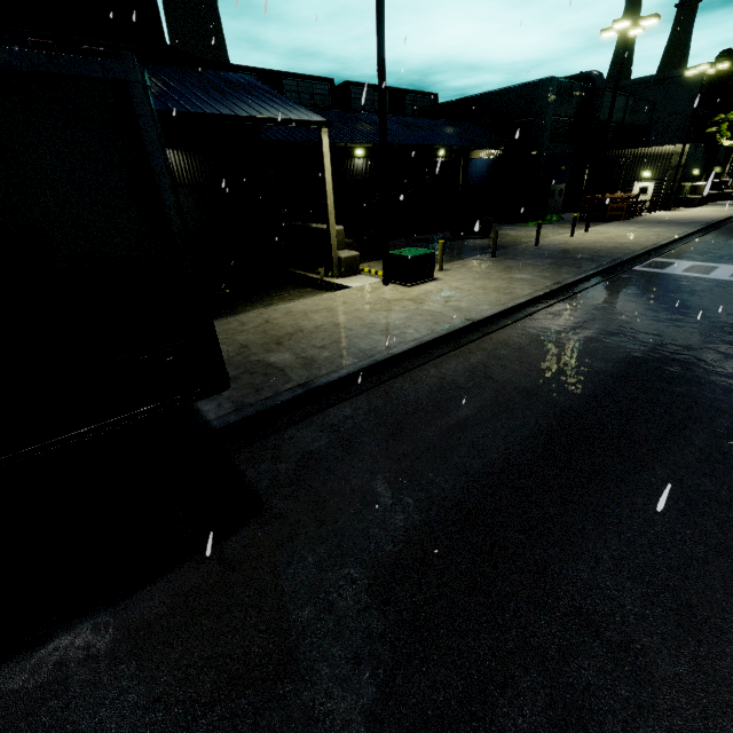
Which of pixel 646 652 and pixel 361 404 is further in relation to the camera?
pixel 361 404

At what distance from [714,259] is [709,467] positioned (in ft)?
52.9

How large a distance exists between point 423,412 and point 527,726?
415 centimetres

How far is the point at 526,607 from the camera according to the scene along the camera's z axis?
11.3 ft

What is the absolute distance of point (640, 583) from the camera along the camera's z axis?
11.8ft

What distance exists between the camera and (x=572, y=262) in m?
15.3

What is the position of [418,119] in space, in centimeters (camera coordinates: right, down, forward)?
(425, -2015, 2992)

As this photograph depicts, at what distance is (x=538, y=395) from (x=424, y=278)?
25.4ft

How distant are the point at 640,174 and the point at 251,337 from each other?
38.8m

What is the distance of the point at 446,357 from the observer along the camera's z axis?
8.34m

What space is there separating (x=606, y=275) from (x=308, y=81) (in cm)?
2560

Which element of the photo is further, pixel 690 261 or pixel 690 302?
pixel 690 261

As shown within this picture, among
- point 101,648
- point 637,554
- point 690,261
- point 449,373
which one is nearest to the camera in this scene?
point 101,648

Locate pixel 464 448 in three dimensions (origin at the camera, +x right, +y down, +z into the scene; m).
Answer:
(1.47, 1.23, 5.52)

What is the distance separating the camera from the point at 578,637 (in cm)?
321

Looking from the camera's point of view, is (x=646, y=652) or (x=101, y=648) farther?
(x=101, y=648)

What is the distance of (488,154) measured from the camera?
33.8m

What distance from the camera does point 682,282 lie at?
12.9m

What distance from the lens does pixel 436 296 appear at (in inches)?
467

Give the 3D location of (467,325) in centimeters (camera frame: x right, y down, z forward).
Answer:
(260, -104, 940)

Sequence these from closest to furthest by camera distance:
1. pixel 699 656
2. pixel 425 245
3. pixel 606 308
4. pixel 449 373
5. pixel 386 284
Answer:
pixel 699 656 < pixel 449 373 < pixel 606 308 < pixel 386 284 < pixel 425 245

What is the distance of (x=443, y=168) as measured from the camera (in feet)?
70.2

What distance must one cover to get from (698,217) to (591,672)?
35.5 meters
